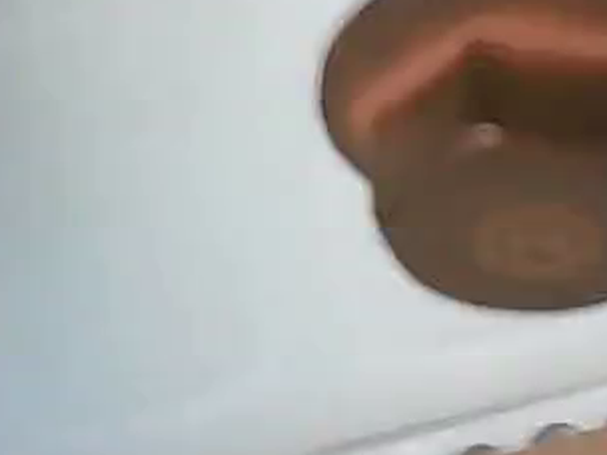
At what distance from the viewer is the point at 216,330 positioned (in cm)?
33.3

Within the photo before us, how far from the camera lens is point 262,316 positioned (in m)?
0.33

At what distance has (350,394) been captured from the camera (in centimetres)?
33.2

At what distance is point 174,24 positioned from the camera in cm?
34.5

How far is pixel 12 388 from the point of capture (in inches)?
12.90

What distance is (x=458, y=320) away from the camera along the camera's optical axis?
1.102ft

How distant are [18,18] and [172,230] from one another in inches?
4.03

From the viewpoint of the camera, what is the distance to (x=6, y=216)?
0.33 metres

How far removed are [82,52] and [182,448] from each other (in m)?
0.15

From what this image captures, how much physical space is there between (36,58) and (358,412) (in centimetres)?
17.8

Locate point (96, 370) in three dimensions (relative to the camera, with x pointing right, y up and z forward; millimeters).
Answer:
(-74, -51, 329)

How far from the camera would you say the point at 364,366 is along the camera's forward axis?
33.3 centimetres

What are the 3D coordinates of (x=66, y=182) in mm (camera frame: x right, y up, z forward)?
(-88, 17, 336)

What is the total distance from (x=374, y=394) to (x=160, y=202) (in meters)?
0.10
